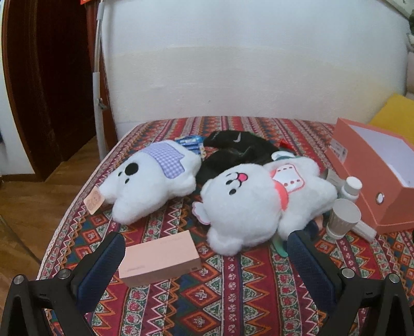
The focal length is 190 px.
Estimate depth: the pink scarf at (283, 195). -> 25.9 cm
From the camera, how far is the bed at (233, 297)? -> 21.7 cm
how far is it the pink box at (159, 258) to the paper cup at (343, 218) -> 28.4 cm
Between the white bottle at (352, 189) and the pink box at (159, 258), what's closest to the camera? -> the pink box
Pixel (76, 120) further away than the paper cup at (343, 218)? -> yes
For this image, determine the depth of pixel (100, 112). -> 69.3 cm
